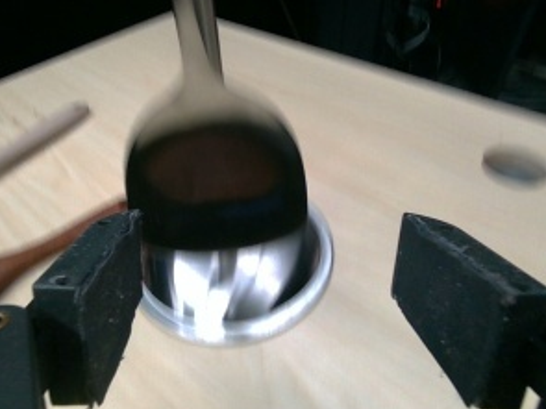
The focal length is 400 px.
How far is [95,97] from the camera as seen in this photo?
46.7cm

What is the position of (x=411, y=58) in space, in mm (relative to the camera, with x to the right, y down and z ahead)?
(519, -554, 1588)

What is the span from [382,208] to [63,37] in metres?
1.066

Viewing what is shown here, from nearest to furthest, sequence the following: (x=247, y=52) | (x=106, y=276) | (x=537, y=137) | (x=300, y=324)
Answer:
1. (x=106, y=276)
2. (x=300, y=324)
3. (x=537, y=137)
4. (x=247, y=52)

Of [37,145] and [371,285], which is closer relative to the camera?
[371,285]

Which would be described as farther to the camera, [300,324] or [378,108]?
[378,108]

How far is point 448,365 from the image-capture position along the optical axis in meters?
0.084

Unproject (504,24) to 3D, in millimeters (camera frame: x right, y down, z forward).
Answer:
(705, -552, 1318)

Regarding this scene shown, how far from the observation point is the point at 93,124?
423 mm

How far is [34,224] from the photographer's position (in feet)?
1.035

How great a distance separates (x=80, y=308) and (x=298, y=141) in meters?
0.346

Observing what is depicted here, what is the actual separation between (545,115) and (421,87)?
57.55 inches

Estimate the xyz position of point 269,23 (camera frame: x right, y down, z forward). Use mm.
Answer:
(-17, -652, 1455)

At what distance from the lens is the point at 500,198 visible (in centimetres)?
33.4

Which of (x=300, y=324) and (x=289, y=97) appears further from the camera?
(x=289, y=97)

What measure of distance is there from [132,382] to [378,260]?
0.181m

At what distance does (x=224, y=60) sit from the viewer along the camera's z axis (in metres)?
0.528

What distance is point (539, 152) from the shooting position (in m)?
0.374

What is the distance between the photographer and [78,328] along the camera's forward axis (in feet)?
0.209

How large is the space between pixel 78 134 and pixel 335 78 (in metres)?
0.298

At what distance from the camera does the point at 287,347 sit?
24.5cm

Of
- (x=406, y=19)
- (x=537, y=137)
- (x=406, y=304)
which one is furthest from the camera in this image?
(x=406, y=19)
